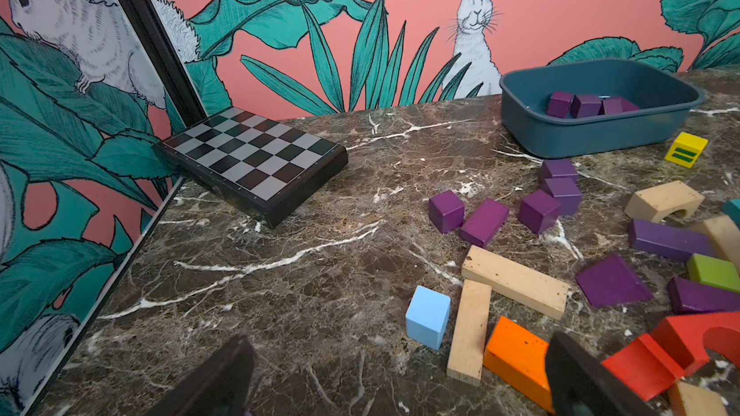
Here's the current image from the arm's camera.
Input: What's the along-axis gap between the gripper tips and the dark blue storage bin at <552, 137>? Reply in plain English.
Output: 30.8 cm more.
Input: image from the wrist: is it up or down to get on the orange block at <516, 350>
Reply in plain English.
Output: Move the hand down.
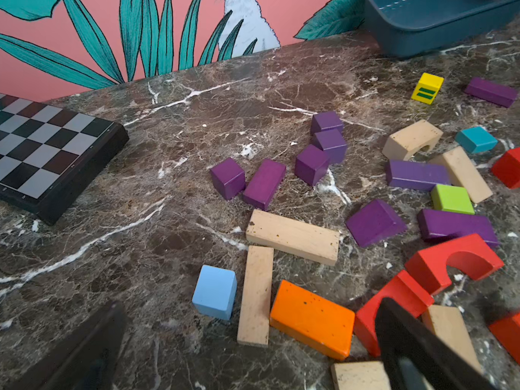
Input: What's the along-axis gap between the gripper tips and the tan block at <406, 141>? Reply in plain English.
Output: 22.2 cm more.
Input: image from the wrist: is it up or down to get on the orange block at <309, 318>
Reply in plain English.
Output: Move the hand down.
